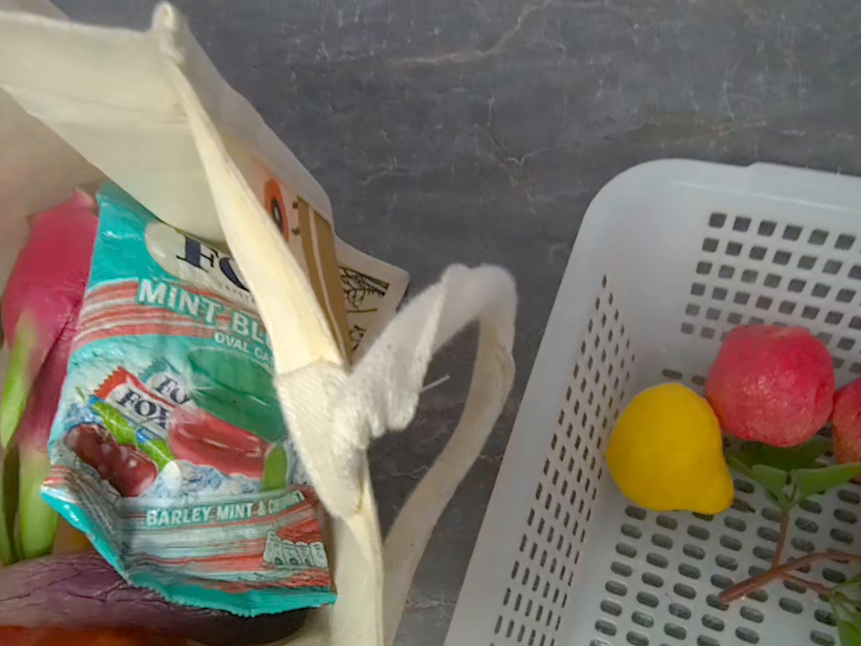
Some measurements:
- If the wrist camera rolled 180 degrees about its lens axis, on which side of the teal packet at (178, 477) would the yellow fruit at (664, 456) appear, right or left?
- Left.
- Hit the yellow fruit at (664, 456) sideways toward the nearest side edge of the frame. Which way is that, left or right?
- Right.
